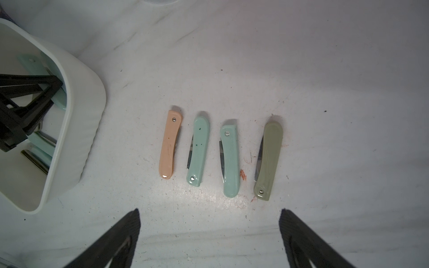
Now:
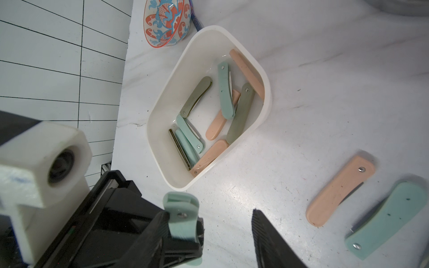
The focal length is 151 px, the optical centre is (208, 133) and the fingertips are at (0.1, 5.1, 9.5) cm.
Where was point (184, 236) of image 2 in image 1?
out of view
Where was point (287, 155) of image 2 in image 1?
[134, 130]
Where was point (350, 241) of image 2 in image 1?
[188, 177]
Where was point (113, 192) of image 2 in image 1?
out of view
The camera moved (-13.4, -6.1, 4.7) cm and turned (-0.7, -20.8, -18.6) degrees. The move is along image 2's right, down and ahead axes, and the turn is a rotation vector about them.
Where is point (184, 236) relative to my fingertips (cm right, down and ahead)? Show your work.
Same point in image 1: out of view, so can't triangulate
Estimated depth ≈ 10.8 cm
Right of the camera ≈ -1.7 cm
Down from the camera ≈ 6.9 cm
From the fingertips = (right, down, depth) − fingertips = (-1.7, 6.9, 10.8) − (0.1, 5.1, 9.5) = (-1.8, 1.8, 1.3) cm
If I closed now, would that point be between the fingertips? no
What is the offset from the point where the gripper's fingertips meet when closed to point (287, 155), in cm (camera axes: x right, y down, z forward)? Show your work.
Same point in image 1: (134, 130)
Lens distortion: small
Corrected for the turn = (134, 130) rotated by (0.7, 20.8, 18.6) degrees = (198, 116)
Parallax in x = 198 − 287 = -89 px
Pixels from centre = 198 − 208 = -10 px
Depth = (focal length × move right − pixels from centre × move ahead) / parallax = (151 × (-13.4) − (-10) × 4.7) / (-89) = (-2023.4 − (-47)) / (-89) = -1976.4 / (-89) = 22.2 cm
Right of the camera ≈ 11.7 cm
Down from the camera ≈ 3.0 cm
From the fingertips = (right, down, depth) − fingertips = (11.7, 3.0, 22.2) − (0.1, 5.1, 9.5) = (11.6, -2.1, 12.7) cm
If I closed now, would that point be between the fingertips? no
